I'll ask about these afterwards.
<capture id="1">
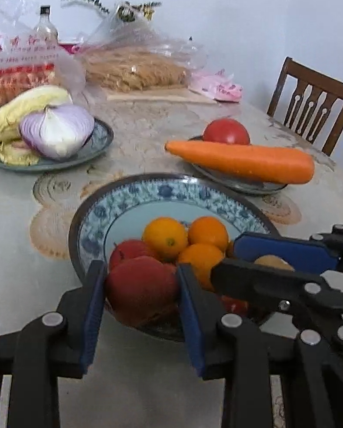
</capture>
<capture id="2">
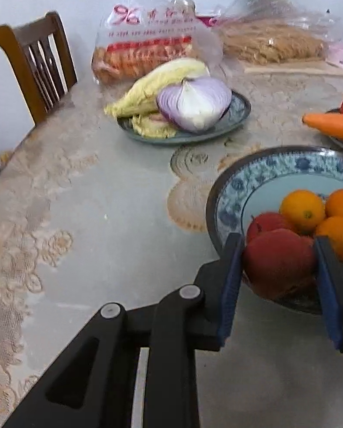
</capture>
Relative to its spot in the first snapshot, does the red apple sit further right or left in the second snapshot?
Right

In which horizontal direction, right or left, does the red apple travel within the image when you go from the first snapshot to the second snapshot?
Right

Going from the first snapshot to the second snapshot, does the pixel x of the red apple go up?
Yes

